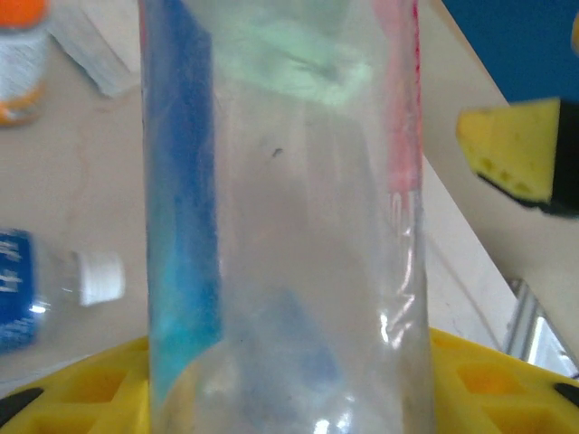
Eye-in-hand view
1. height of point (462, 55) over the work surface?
Approx. 0.105 metres.
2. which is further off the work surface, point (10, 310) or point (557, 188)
Point (557, 188).
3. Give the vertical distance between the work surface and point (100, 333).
Approx. 0.000 metres.
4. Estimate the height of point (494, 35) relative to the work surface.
Approx. 0.153 metres.
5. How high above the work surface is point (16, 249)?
Approx. 0.061 metres.
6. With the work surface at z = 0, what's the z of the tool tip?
Approx. 0.183 metres.
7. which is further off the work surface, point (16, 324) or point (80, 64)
Point (16, 324).
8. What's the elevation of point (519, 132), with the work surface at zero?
Approx. 0.211 metres.
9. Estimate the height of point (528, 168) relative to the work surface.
Approx. 0.207 metres.
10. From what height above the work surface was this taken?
Approx. 0.263 metres.
